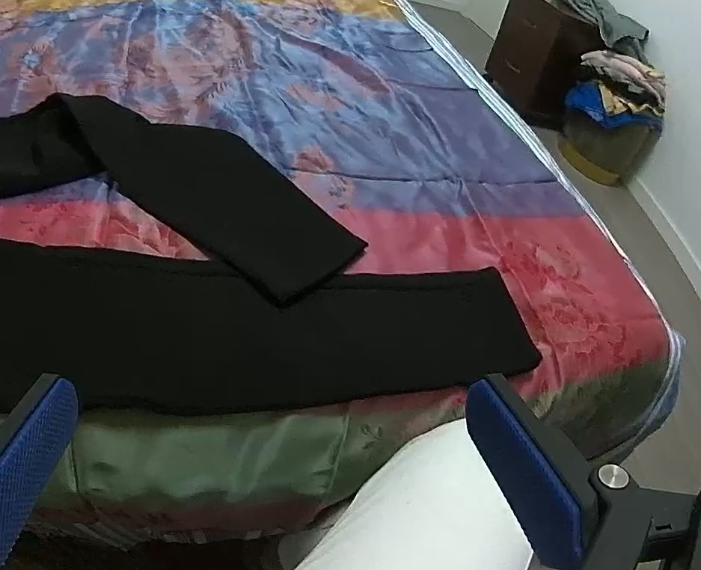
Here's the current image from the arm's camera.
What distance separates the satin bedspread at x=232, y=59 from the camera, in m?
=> 0.620 meters
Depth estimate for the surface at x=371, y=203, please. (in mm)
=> 480 millimeters
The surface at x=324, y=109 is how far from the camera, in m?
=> 0.579 meters
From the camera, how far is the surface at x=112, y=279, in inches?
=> 13.2 inches
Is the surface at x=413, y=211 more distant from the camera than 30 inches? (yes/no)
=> No
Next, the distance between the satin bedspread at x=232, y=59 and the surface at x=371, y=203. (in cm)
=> 35.0 centimeters
